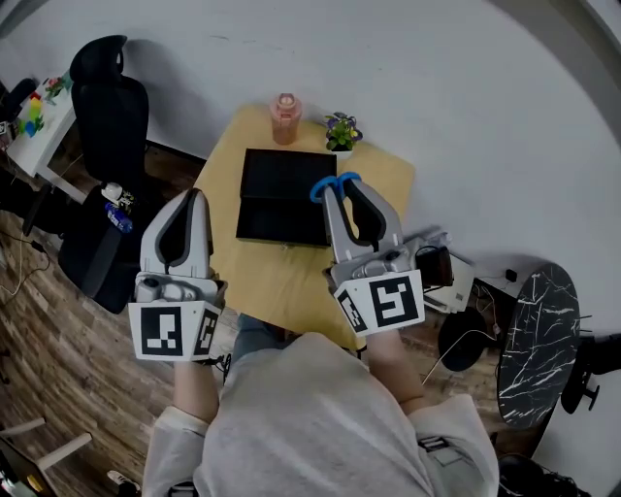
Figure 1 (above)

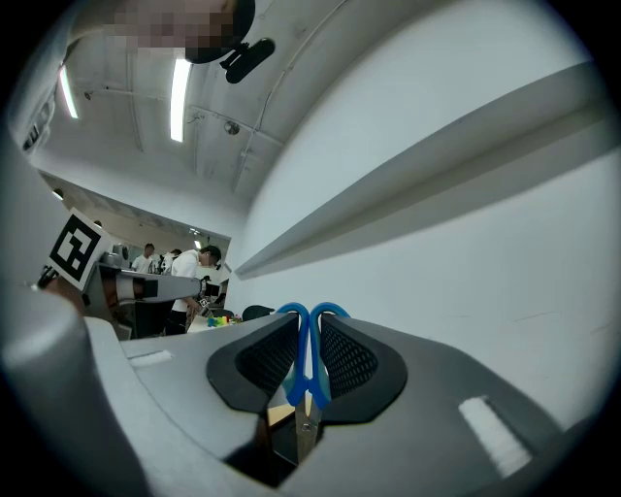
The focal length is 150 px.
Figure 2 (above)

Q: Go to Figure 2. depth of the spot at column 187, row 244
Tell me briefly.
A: Maybe 17.6 feet.
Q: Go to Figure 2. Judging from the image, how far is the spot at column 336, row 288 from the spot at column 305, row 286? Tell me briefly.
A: Best guess: 0.7 feet.
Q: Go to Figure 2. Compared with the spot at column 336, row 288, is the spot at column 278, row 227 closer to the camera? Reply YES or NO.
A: NO
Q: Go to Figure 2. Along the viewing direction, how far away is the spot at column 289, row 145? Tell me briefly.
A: 4.6 feet from the camera.
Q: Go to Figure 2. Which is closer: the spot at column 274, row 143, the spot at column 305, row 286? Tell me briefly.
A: The spot at column 305, row 286, it seems.
